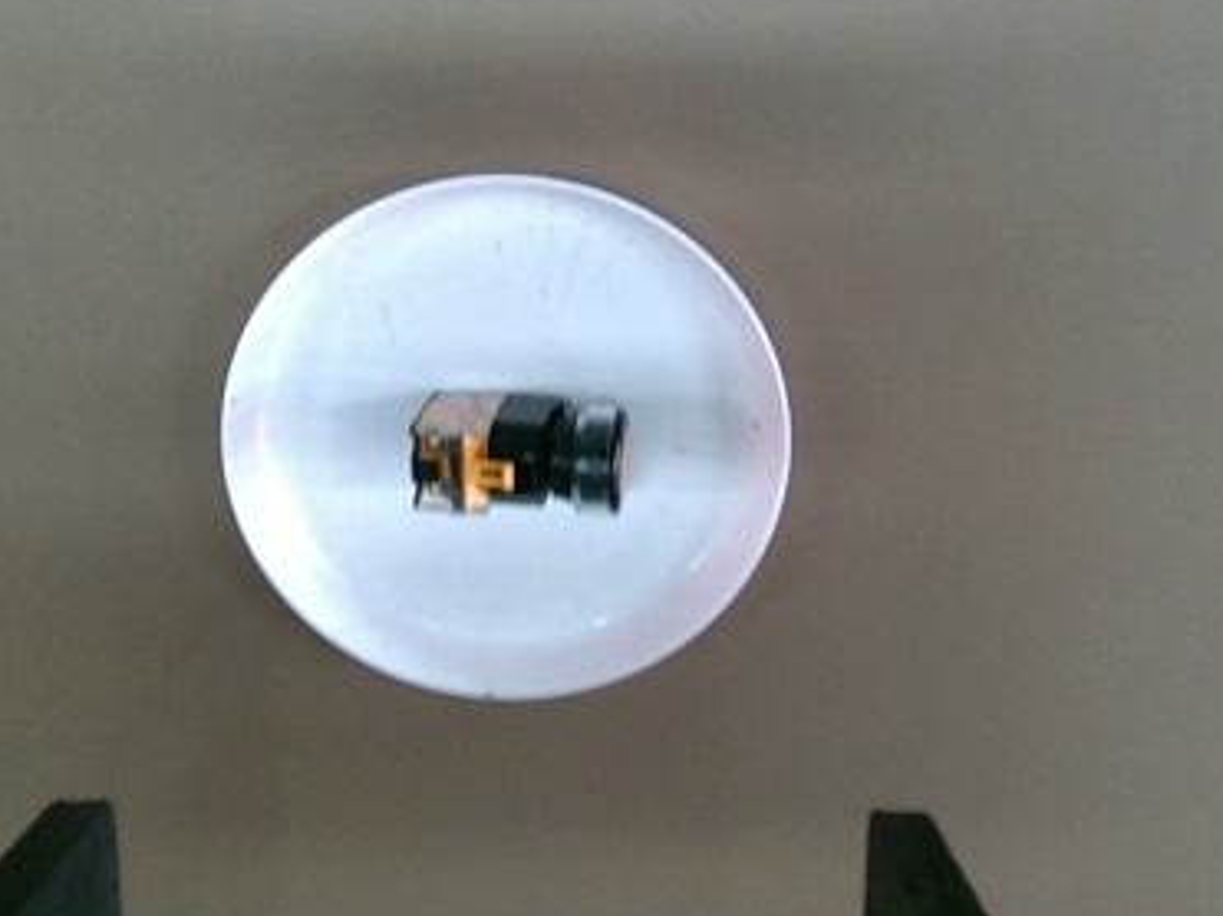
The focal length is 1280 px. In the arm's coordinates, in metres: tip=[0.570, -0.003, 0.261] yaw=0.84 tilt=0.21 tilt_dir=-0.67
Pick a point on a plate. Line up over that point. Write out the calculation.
Plate: at (482, 281)
Where the gripper would land: (535, 303)
Gap right in the image: about -0.017 m
Gap up in the image: about 0.007 m
Image right, in the arm's axes = (cos(yaw), sin(yaw)) = (cos(0.84), sin(0.84)) = (0.667, 0.745)
Image up, in the arm's axes = (-sin(yaw), cos(yaw)) = (-0.745, 0.667)
Move = gap right * image right + gap up * image up = -0.017 * (0.667, 0.745) + 0.007 * (-0.745, 0.667) = (-0.017, -0.008) m
New position = tip + move = (0.570, -0.003) + (-0.017, -0.008) = (0.553, -0.011) m
Distance to move = sqrt((-0.017)^2 + (-0.008)^2) = 0.019 m
Lined up to begin with (within 0.02 m)? 0.019 < 0.02, so yes
